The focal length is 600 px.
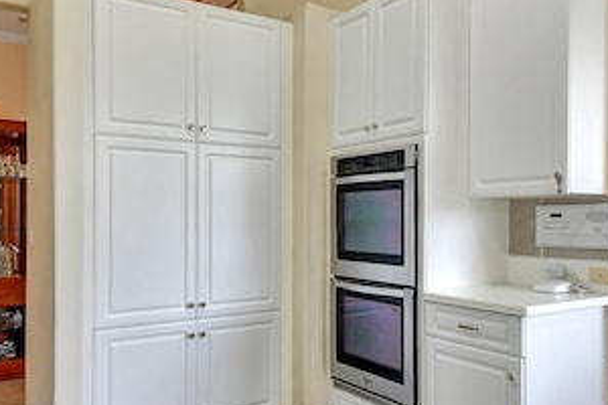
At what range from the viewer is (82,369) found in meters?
2.67

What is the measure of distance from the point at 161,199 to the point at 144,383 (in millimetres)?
897

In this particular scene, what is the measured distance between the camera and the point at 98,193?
278cm

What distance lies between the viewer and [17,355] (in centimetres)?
449

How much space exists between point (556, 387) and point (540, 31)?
1.46 m

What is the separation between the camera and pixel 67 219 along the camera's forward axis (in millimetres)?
2635

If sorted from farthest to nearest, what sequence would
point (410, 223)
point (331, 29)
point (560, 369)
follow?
point (331, 29) > point (410, 223) > point (560, 369)

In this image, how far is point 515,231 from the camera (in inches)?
117

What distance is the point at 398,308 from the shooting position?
111 inches

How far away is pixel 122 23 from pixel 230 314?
1.54m

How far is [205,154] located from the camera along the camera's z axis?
3.09 meters

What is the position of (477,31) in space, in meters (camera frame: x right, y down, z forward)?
(0.81, -0.80, 2.81)

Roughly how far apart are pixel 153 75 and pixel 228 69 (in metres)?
0.41

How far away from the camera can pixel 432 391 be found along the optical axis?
2.63 meters

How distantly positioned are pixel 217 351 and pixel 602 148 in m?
2.07

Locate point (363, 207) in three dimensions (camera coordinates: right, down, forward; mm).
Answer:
(305, 28, 3066)

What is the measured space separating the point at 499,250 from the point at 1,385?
138 inches

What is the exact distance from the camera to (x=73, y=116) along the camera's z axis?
2661 mm

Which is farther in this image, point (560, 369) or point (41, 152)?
point (41, 152)

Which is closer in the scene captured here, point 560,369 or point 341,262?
point 560,369

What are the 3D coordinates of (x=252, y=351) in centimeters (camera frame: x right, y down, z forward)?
(-28, 81, 323)

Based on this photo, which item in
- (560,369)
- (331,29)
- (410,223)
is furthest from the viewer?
(331,29)
